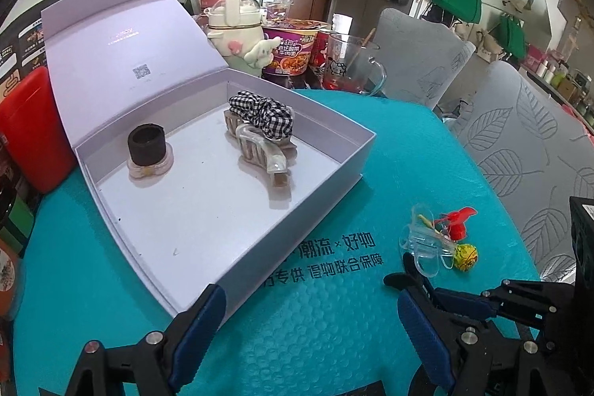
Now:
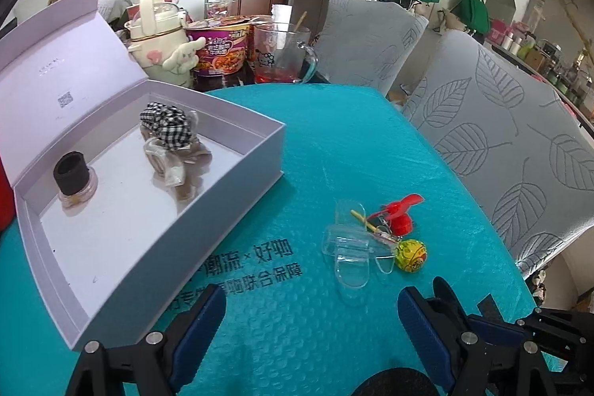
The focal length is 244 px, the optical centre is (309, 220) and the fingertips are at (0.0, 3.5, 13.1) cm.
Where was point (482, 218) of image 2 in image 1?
[515, 234]
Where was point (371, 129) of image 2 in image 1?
[430, 146]
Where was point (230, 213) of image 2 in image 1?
[327, 204]
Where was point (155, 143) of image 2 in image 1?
[249, 129]
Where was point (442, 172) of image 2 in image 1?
[485, 191]
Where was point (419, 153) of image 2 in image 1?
[468, 172]
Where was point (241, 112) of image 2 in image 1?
[333, 116]
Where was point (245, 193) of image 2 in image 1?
[340, 188]
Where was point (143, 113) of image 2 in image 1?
[234, 99]
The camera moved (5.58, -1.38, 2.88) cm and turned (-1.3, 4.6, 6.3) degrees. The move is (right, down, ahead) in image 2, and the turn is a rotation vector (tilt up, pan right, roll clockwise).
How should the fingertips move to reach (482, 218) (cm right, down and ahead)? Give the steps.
Same point in image 1: (515, 234)
Lens distortion: too large to triangulate
Depth ~ 23.2 cm
Right of the camera ~ 20.1 cm
Down from the camera ~ -0.2 cm
From the fingertips = (right, down, depth) - fingertips = (20.1, -0.2, 23.2) - (0.0, 3.5, 13.1) = (20.1, -3.7, 10.1) cm
Would closing now pinch that exact spot? no
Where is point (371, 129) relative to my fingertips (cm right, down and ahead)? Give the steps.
Same point in image 1: (430, 146)
Lens distortion: too large to triangulate
Depth ~ 29.2 cm
Right of the camera ~ 8.1 cm
Down from the camera ~ -11.7 cm
From the fingertips = (right, down, depth) - fingertips = (8.1, -11.7, 29.2) - (0.0, 3.5, 13.1) = (8.1, -15.2, 16.1) cm
Would closing now pinch that exact spot? no
